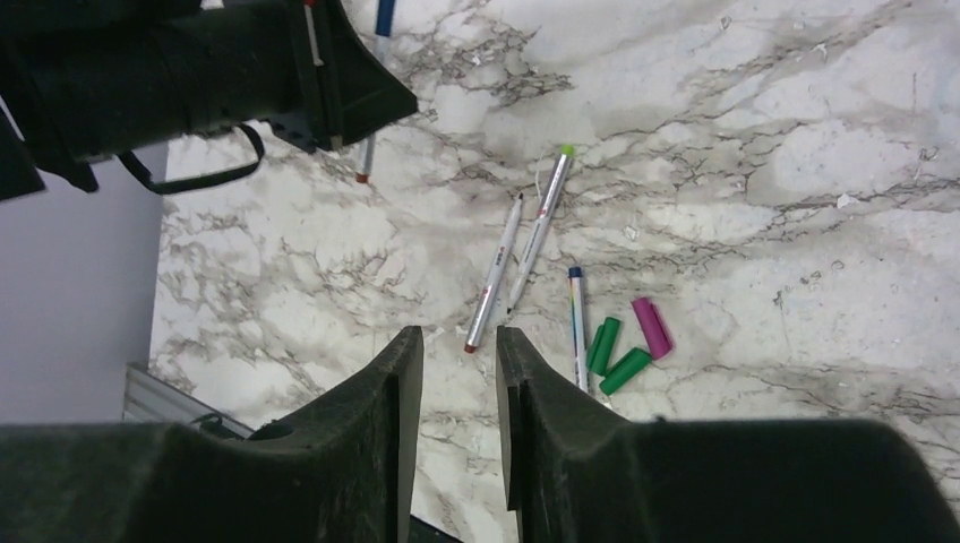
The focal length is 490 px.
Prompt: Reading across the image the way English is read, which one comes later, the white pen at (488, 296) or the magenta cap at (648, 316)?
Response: the magenta cap

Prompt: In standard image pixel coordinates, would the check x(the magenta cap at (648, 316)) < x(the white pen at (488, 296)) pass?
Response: no

